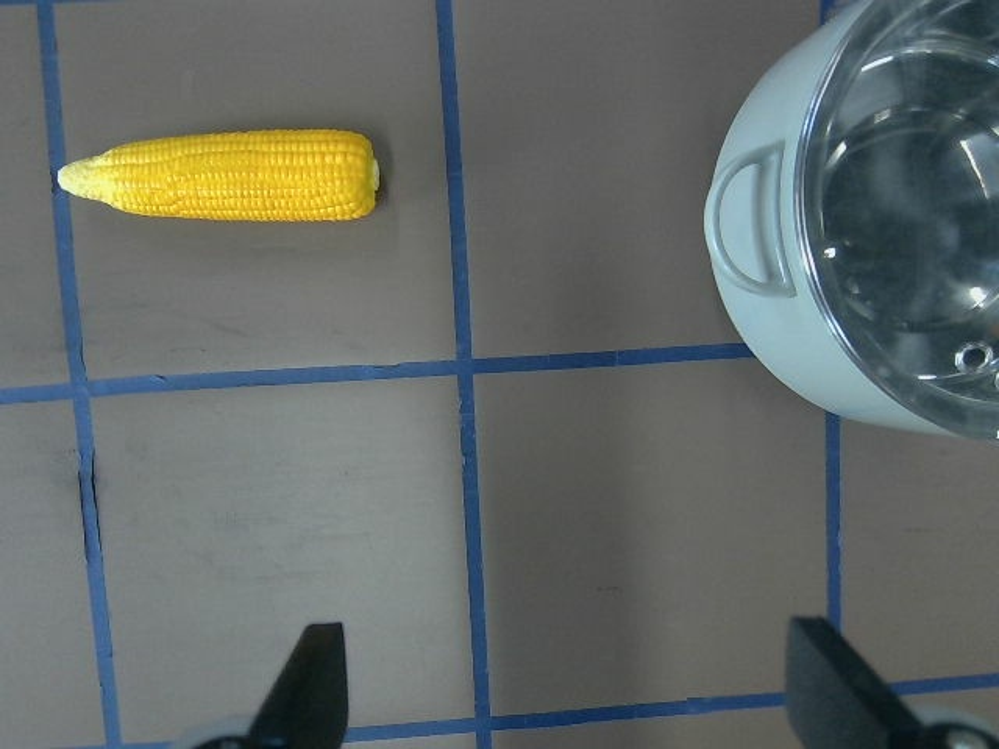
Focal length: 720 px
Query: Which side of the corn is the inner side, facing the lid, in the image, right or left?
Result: right
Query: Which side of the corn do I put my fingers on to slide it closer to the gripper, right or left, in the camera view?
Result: left
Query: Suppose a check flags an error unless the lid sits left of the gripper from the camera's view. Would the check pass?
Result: no
